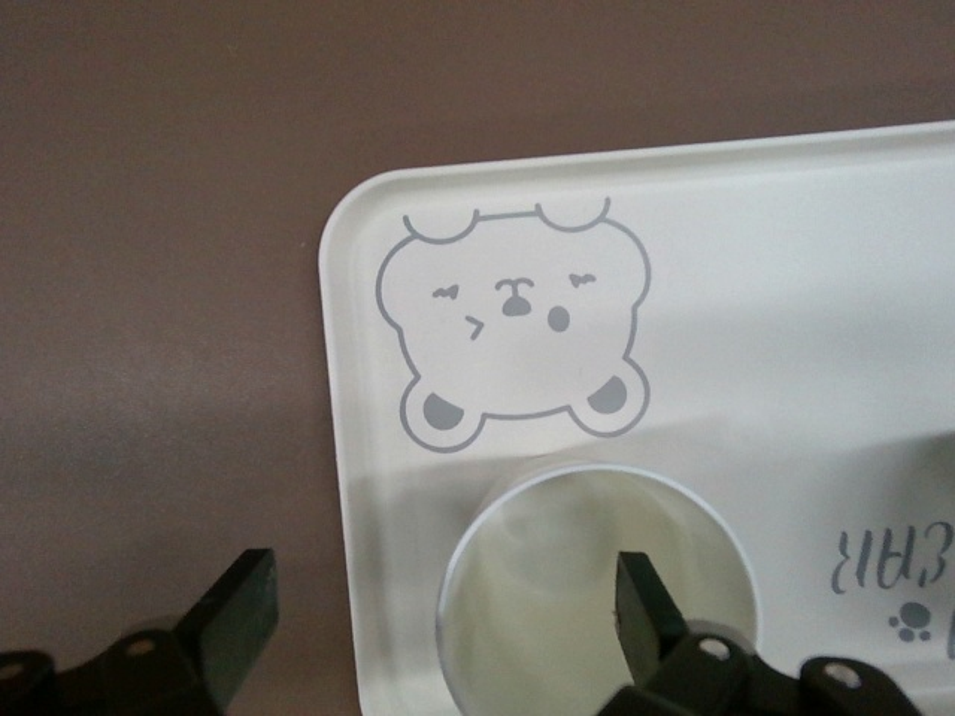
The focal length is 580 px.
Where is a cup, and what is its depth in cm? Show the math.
Position in the image: (528, 648)
Edge pixels: (438, 644), (723, 521)
Size in pixels = √((723 - 438)² + (644 - 521)²) = 310 px
Physical size ≈ 10.3 cm
Distance from the camera = focal length × physical size / size in pixels = 580 × 10.3 / 310 = 19.3 cm
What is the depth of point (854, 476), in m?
0.22
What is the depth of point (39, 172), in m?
0.22
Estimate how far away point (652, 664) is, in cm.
11.5
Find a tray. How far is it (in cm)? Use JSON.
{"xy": [721, 319], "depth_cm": 22.0}
